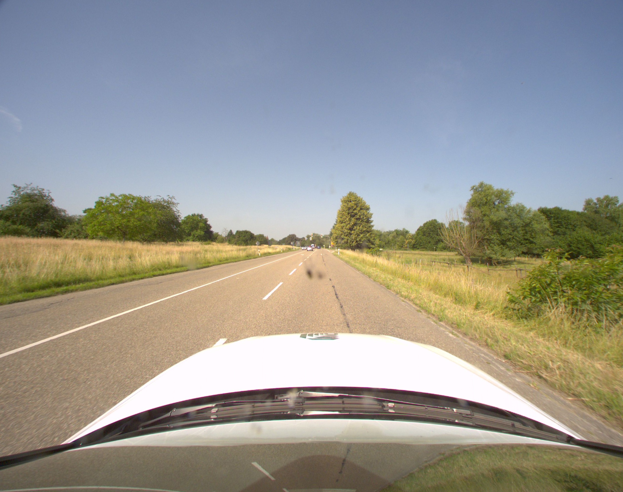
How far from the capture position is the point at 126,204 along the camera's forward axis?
3274 cm

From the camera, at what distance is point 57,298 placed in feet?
22.9

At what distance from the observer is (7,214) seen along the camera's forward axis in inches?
1678

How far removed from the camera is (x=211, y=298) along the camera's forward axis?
6758 millimetres

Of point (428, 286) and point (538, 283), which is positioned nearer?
point (538, 283)

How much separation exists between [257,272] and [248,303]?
7.72 m

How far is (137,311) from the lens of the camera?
5.43 metres

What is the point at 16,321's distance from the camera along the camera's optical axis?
4707 mm

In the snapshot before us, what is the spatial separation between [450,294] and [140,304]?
9400mm

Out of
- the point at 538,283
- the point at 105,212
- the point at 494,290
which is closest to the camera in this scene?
the point at 538,283

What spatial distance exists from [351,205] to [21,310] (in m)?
48.7

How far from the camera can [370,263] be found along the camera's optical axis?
19.3 m

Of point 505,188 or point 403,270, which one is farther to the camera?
point 505,188

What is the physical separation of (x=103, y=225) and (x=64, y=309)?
35.2 metres

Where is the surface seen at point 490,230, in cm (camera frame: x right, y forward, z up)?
(3599, 4795, 285)

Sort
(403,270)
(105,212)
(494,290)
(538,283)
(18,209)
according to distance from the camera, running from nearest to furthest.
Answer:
(538,283) → (494,290) → (403,270) → (105,212) → (18,209)

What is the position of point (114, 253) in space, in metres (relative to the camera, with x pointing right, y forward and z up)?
(-18.46, 21.40, -0.80)

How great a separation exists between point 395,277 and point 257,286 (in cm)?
753

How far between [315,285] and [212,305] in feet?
12.5

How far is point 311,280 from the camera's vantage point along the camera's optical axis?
33.5 feet

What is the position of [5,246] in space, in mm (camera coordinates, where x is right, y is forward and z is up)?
(-23442, 17628, -129)

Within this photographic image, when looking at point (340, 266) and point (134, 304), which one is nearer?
point (134, 304)

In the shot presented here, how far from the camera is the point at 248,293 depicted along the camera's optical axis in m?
7.57
